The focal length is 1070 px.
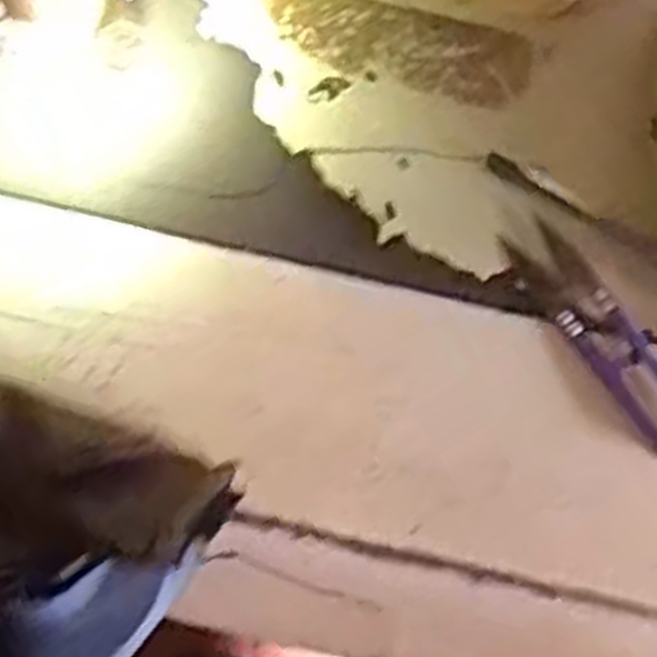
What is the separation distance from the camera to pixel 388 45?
1.418 ft

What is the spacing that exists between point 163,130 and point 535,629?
0.743 feet

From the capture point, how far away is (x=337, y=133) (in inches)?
16.40

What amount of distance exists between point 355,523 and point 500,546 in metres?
0.050

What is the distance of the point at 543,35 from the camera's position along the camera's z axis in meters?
0.442

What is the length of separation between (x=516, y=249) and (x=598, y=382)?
57 mm

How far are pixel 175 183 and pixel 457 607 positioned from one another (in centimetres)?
18.4

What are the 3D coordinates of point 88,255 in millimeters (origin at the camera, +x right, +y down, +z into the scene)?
(-88, -26, 386)

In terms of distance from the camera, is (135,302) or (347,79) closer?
(135,302)

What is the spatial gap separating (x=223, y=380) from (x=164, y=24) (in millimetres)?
150

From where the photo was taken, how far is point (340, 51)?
0.428 meters

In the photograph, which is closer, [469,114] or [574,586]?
[574,586]

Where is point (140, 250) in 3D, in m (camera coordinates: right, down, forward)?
(-0.069, -0.029, 0.390)

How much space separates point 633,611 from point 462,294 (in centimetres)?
12.2

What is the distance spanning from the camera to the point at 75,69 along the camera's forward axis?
0.413 m

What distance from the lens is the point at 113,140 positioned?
40.6 cm

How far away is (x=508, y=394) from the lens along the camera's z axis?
387mm

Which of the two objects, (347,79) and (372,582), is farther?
(347,79)

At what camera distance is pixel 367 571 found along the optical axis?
0.373m

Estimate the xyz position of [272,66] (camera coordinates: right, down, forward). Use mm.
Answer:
(-23, -105, 423)

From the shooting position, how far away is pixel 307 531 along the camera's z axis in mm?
368
